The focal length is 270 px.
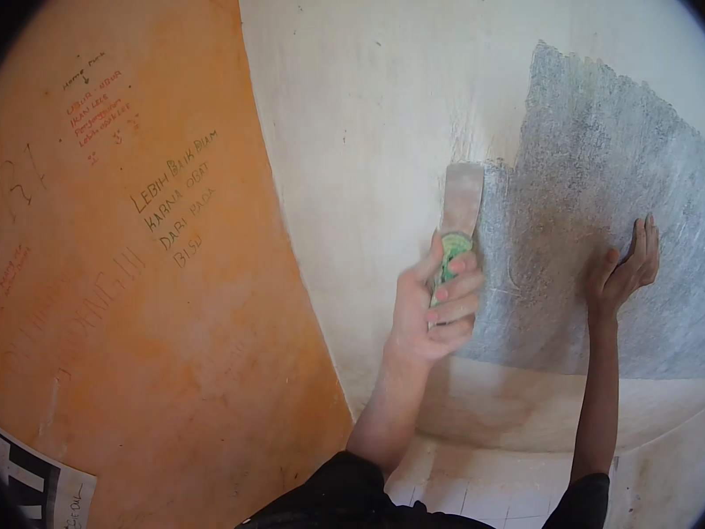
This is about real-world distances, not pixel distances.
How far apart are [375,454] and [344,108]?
1.431 feet

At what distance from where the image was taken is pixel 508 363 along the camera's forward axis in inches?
18.27

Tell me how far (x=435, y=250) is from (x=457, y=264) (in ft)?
0.091

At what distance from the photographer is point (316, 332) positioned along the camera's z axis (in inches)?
23.56

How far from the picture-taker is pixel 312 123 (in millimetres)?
281

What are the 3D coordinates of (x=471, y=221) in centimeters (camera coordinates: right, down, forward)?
(12.0, -4.4, 25.3)

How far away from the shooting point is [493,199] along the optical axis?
0.270m

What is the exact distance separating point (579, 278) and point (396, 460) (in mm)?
376

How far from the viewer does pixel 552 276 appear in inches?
11.83

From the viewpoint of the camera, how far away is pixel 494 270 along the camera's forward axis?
33.6 centimetres

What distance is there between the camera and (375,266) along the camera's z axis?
41.2cm

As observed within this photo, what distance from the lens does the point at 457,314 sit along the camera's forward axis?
0.234 meters

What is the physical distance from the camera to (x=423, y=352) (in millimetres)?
257

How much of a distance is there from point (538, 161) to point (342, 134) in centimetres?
21.6

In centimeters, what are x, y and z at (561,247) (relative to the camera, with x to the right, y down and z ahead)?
(26.3, -2.4, 26.9)

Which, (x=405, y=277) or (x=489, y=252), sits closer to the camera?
(x=405, y=277)

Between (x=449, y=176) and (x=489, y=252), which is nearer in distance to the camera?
(x=449, y=176)

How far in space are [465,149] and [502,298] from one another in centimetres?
23.5

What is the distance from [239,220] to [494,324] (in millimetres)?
420

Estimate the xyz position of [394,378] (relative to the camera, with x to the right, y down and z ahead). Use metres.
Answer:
(0.047, 0.129, 0.286)
